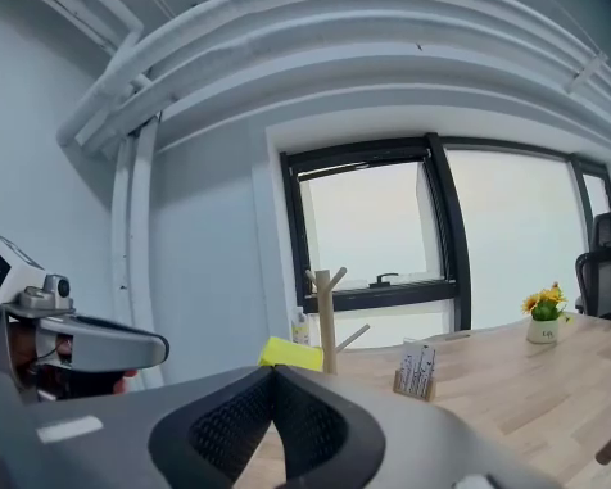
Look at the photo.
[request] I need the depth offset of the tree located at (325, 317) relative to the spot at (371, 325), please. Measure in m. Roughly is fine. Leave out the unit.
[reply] -0.75
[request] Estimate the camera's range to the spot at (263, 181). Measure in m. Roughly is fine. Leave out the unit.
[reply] 0.86
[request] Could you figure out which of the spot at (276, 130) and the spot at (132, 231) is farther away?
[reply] spot at (276, 130)
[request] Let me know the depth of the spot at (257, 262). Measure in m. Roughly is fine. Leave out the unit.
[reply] 0.82
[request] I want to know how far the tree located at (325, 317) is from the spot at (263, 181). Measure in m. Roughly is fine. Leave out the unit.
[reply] 0.74
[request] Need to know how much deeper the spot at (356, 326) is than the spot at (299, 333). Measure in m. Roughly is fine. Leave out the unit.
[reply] 0.32
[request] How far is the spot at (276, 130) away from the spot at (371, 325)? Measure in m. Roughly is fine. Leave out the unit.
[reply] 1.15
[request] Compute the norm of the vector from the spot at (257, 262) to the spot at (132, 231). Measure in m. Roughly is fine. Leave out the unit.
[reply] 0.62
